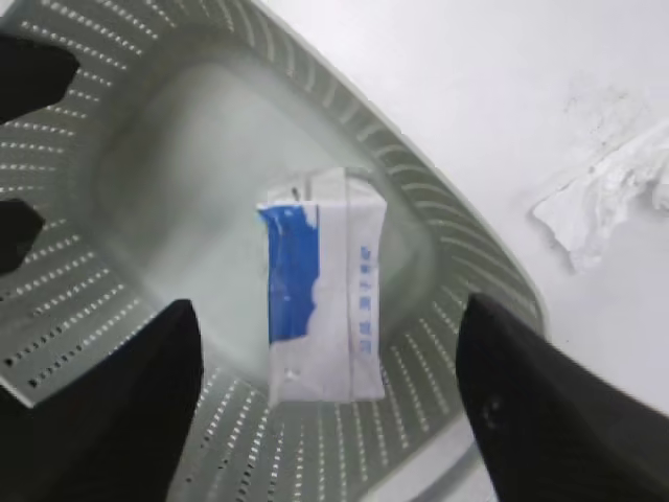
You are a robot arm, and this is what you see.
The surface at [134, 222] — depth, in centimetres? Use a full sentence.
The depth of the surface at [134, 222] is 27.6 centimetres.

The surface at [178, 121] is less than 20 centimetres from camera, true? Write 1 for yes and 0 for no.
0

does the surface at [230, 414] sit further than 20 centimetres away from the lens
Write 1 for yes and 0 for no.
1

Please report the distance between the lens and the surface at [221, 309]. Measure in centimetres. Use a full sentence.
The depth of the surface at [221, 309] is 27.9 centimetres.

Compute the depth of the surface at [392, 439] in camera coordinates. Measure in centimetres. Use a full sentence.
Looking through the camera, the surface at [392, 439] is about 27.6 centimetres away.

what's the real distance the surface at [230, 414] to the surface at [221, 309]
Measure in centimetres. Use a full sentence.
The actual distance between the surface at [230, 414] and the surface at [221, 309] is close to 5.7 centimetres.

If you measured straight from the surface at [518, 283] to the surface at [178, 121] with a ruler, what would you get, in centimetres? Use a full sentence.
As the crow flies, the surface at [518, 283] to the surface at [178, 121] is 19.6 centimetres.

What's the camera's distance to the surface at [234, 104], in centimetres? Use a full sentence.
Looking through the camera, the surface at [234, 104] is about 26.6 centimetres away.

